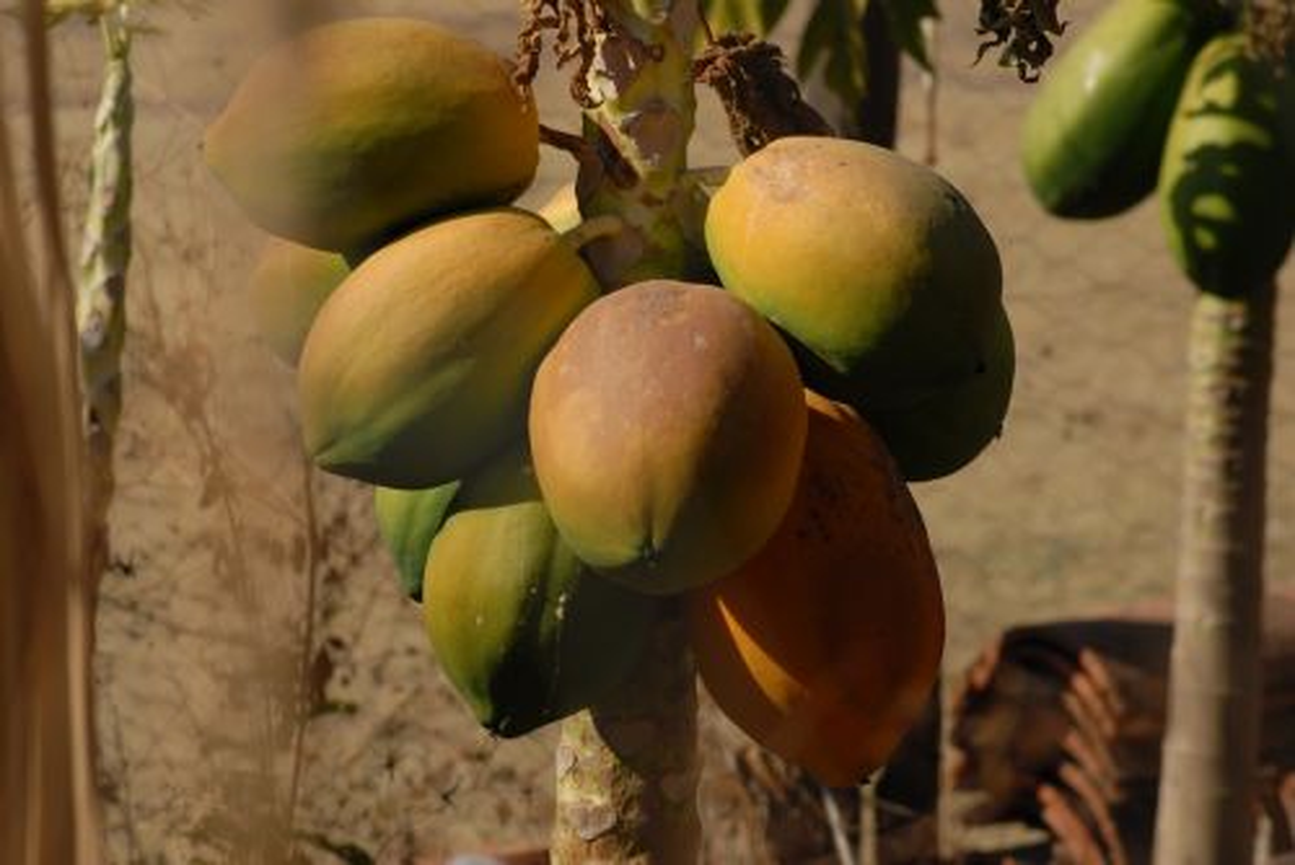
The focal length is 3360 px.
how wide the cluster of papaya @ [625, 392] is?
1) 0.3 m
2) 0.4 m
2)
For a two-finger grasp, how wide is the unripe green papaya @ [371, 133]?
1) 0.2 m
2) 0.1 m
2)
i need the depth for the papaya with orange skin @ [827, 612]
1) 1.7 m
2) 0.9 m
3) 3.1 m
4) 5.8 m
1)
Would a ruler show the papaya with orange skin @ [827, 612] as wider than 0.09 m?
1) Yes
2) No
1)
